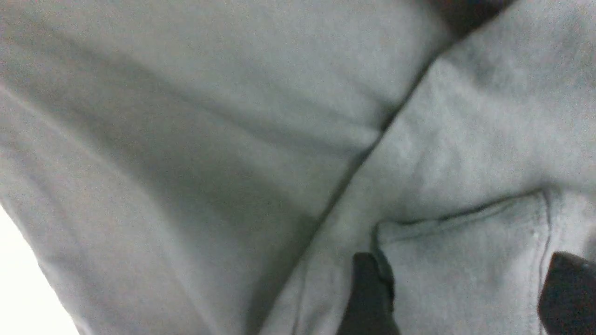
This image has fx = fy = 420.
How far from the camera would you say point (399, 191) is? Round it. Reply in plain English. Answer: It's about 14 cm away.
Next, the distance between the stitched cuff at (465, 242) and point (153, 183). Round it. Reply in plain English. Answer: ~11 cm
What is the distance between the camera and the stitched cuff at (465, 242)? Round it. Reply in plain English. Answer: It's 14 cm away.
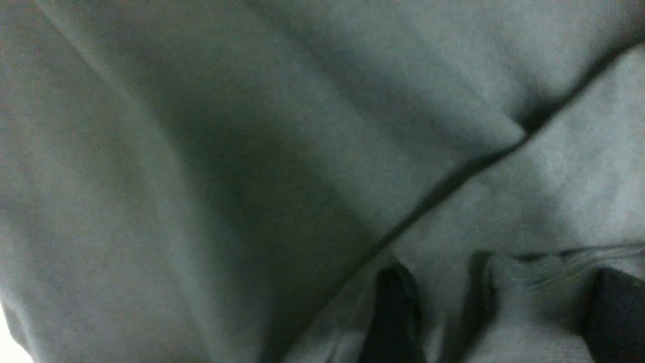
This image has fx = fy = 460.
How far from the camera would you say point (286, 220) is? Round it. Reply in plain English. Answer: It's about 11 cm away.
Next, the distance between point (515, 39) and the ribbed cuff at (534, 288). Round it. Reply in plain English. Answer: ~6 cm
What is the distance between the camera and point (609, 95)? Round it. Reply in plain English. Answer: It's 10 cm away.
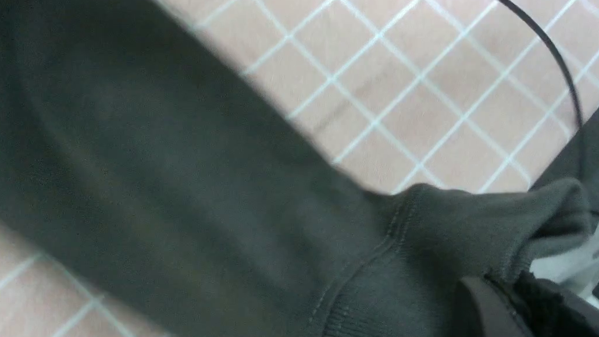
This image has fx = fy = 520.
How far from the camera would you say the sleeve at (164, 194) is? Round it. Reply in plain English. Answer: It's about 28 cm away.
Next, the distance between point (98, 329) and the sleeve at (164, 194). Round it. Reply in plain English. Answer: ~8 cm
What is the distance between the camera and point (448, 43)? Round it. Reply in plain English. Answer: It's 36 cm away.
